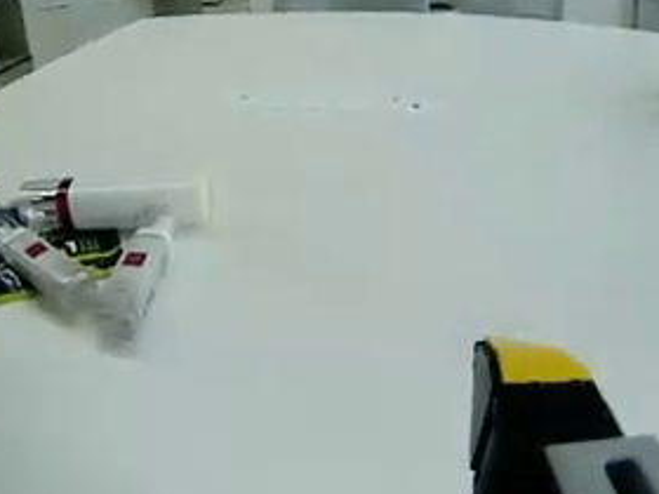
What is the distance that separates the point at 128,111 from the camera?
1.952 ft

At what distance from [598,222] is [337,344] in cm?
25.8

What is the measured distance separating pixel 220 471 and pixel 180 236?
0.210m

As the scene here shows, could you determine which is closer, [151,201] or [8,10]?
[151,201]

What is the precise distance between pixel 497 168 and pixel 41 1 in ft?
9.612

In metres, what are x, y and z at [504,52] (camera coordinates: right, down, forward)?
(0.320, -0.308, 0.777)

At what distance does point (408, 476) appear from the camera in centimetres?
23.0

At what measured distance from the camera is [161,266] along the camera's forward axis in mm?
330

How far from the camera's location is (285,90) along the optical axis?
0.648 m

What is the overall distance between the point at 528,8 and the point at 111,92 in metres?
1.570

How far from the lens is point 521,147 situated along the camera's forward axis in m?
0.503

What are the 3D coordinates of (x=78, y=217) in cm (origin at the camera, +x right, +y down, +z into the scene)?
(-20.2, -1.9, 36.7)

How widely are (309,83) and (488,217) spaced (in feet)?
1.207

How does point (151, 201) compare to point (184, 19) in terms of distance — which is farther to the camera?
point (184, 19)

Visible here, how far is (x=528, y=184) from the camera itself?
1.453 ft

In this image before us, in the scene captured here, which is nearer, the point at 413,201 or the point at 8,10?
the point at 413,201

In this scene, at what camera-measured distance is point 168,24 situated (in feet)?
3.367

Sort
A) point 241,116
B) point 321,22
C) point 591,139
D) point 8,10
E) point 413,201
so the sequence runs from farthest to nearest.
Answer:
point 8,10
point 321,22
point 241,116
point 591,139
point 413,201

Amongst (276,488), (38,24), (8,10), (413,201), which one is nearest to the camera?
(276,488)

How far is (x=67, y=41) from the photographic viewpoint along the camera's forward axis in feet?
7.970

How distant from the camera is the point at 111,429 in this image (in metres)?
0.242

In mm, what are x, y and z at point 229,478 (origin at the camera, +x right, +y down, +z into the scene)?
(-41, 118, 227)

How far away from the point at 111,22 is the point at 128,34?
170.6cm
